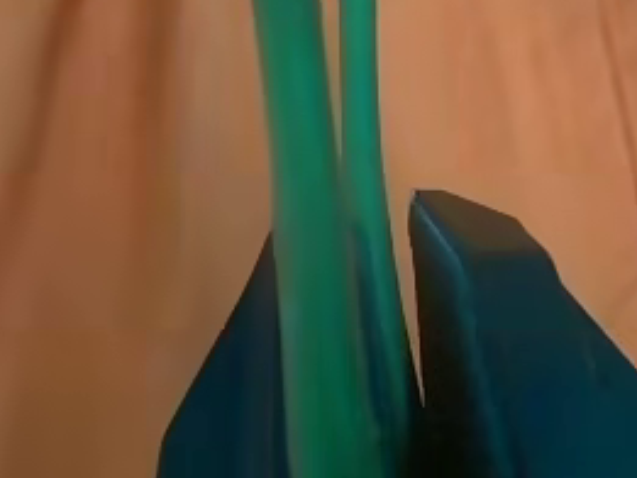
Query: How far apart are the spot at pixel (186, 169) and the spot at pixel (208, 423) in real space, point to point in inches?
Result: 2.8 inches
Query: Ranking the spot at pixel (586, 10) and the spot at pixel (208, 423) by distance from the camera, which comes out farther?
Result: the spot at pixel (586, 10)
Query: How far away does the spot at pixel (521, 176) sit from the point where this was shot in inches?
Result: 5.6 inches
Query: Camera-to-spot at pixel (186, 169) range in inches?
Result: 5.3 inches
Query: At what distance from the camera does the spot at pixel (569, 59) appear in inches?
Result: 6.0 inches
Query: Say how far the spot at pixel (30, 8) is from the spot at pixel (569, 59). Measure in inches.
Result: 3.3 inches
